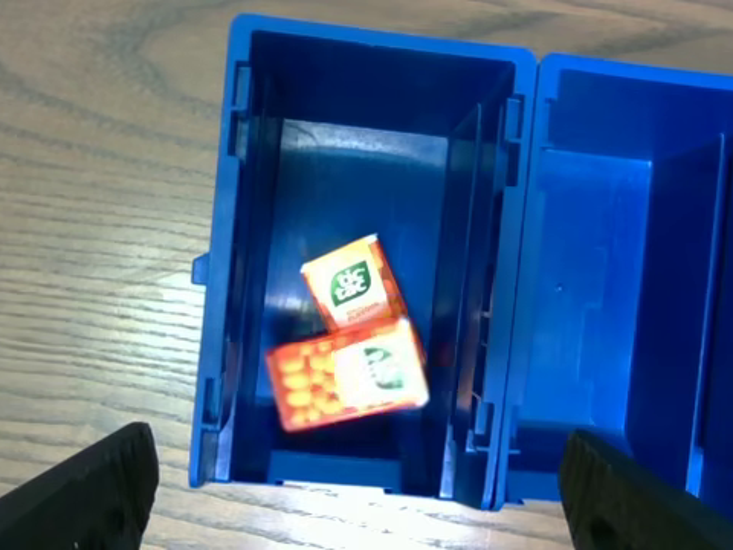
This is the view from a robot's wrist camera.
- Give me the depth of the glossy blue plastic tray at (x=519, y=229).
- ~161mm
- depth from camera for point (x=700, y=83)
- ~170mm
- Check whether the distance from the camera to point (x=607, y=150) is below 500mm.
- yep
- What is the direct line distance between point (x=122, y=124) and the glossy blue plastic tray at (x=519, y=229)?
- ~189mm
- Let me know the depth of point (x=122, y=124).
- ~232mm
